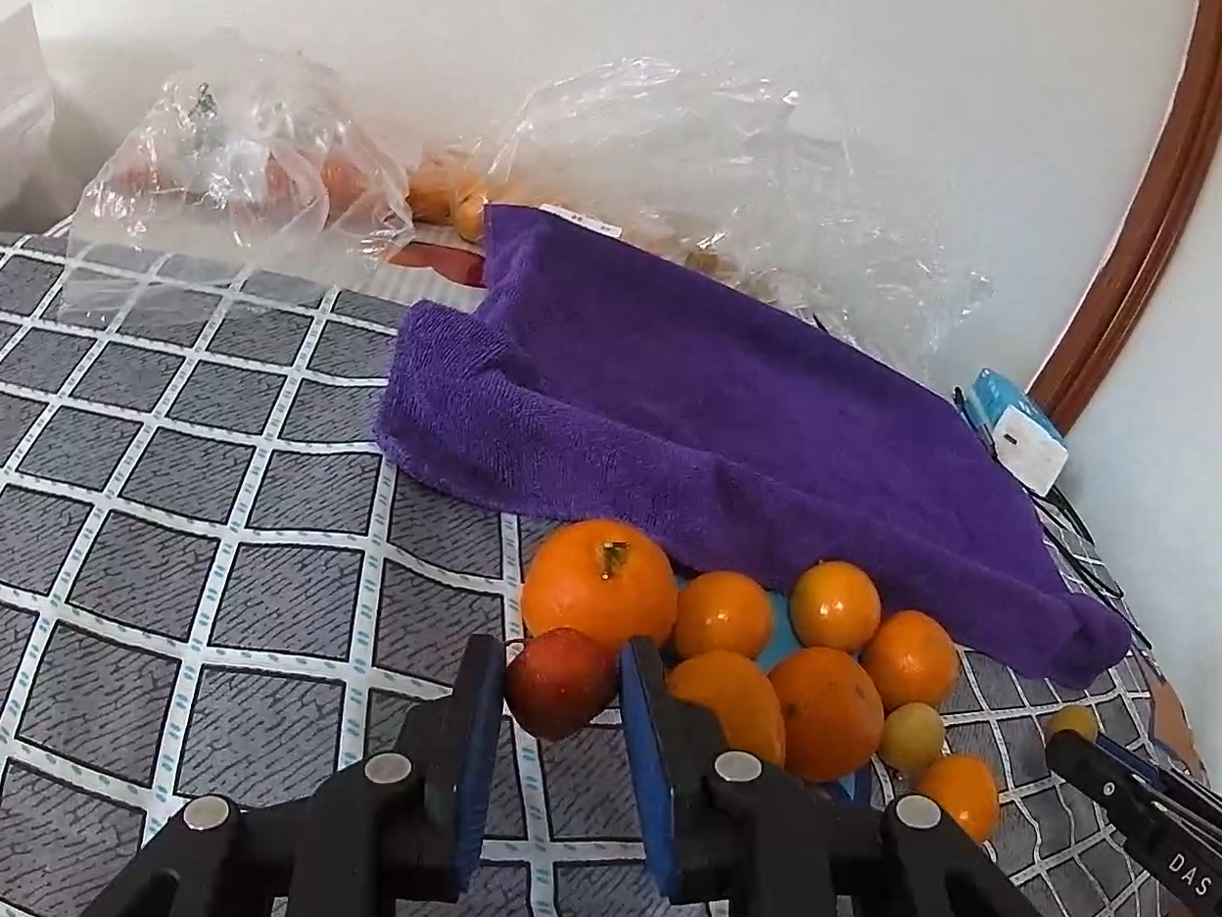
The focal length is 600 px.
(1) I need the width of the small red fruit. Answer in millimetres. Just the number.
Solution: 19
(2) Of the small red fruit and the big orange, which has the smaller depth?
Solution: small red fruit
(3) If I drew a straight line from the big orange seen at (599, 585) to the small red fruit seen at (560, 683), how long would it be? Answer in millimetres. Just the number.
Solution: 41
